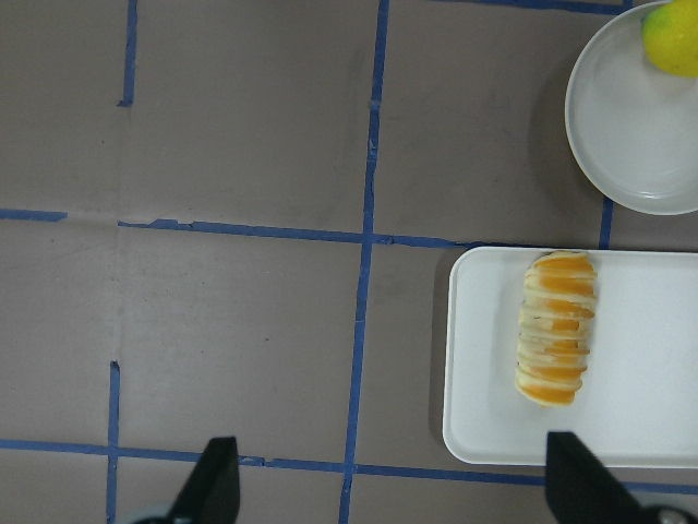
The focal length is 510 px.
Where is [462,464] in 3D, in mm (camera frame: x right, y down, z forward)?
(116, 210, 526)

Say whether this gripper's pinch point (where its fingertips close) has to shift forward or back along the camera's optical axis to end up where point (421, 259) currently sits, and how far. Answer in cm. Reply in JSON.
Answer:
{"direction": "forward", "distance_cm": 35.0}

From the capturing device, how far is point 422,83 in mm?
496

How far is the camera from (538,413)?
52.1 cm

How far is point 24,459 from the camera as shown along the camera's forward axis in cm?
52.6

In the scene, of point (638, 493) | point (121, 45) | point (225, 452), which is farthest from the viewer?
point (638, 493)

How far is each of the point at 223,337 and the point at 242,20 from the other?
0.31 meters

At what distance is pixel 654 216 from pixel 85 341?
0.59m

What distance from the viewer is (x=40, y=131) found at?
500mm

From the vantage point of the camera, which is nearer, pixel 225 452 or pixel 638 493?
pixel 225 452

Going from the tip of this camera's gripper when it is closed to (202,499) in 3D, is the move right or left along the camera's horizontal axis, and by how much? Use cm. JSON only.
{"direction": "left", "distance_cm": 4.5}

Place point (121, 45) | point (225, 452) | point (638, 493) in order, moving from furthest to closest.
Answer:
1. point (638, 493)
2. point (121, 45)
3. point (225, 452)

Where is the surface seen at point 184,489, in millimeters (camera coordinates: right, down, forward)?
(-38, 52, 116)

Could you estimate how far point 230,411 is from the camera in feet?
1.71

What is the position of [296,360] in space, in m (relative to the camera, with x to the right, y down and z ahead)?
(-0.056, 0.101, 0.518)

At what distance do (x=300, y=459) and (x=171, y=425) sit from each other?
0.450 ft

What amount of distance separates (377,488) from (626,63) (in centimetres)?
49.0

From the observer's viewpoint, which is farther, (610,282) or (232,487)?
(610,282)

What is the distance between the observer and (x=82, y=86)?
19.56 inches

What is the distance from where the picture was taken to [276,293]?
512mm

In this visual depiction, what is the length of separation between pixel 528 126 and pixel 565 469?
43.0cm

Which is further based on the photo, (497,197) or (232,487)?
(497,197)

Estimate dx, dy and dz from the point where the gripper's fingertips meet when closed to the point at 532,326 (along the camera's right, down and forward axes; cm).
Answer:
(16.1, 0.4, 32.3)

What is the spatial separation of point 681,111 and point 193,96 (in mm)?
477

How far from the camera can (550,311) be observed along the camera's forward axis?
47.3cm

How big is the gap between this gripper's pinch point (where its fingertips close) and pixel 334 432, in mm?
383

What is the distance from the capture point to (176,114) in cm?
49.9
